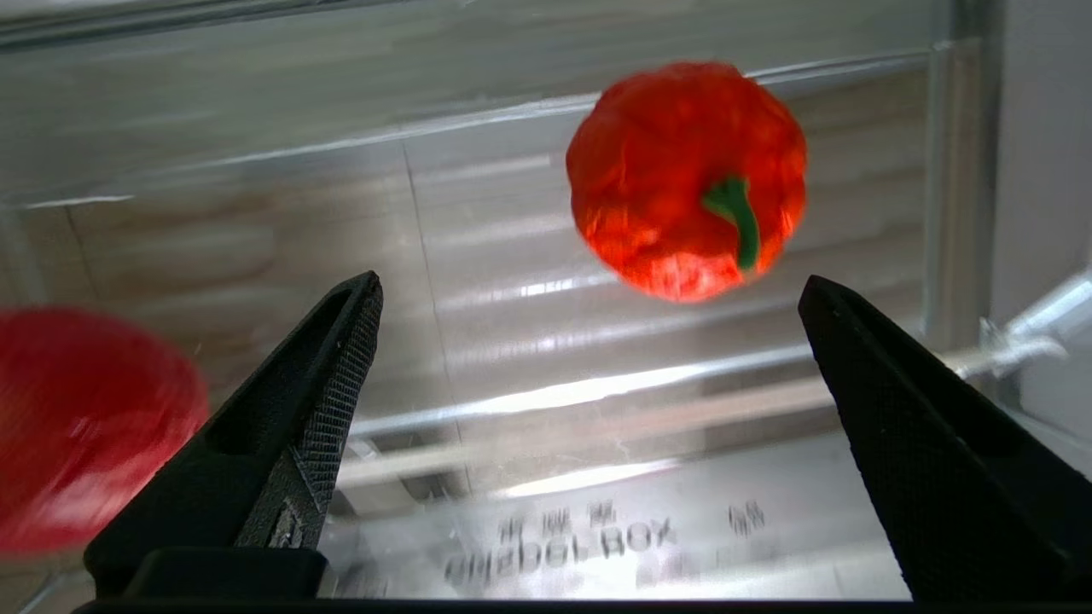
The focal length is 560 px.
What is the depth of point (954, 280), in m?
0.288
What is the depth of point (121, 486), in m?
0.170
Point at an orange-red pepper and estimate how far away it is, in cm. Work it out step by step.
Position in the image: (688, 150)
Opposite edges: (619, 274), (756, 84)
Apparent size = sqrt((756 - 619)^2 + (274 - 84)^2) = 234 px
True size: about 7.1 cm
Distance from the camera = focal length * true size / apparent size = 560 * 7.1 / 234 = 17.0 cm
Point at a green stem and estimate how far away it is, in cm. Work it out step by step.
Position in the image: (726, 203)
Opposite edges: (719, 183), (758, 254)
Apparent size = sqrt((758 - 719)^2 + (254 - 183)^2) = 81 px
True size: about 2.4 cm
Distance from the camera = focal length * true size / apparent size = 560 * 2.4 / 81 = 16.6 cm
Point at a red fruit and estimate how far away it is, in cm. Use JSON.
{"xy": [104, 399], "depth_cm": 16.9}
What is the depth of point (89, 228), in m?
0.278
